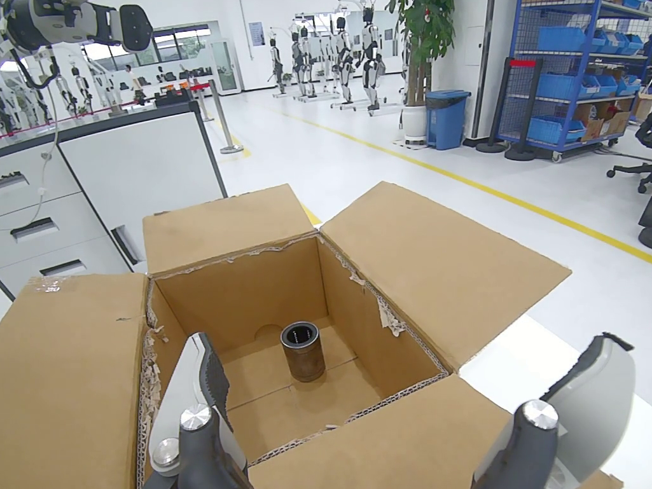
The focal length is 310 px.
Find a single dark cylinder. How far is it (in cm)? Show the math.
Location: (303, 353)
Endpoints: (297, 322), (308, 382)
Span in pixels = sqrt((308 - 297)^2 + (382 - 322)^2) = 61 px
True span: about 8.5 cm
Distance from the camera = focal length * true span / span in pixels = 310 * 8.5 / 61 = 43.2 cm
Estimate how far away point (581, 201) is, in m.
2.306
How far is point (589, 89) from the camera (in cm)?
240.1
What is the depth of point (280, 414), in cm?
40.1
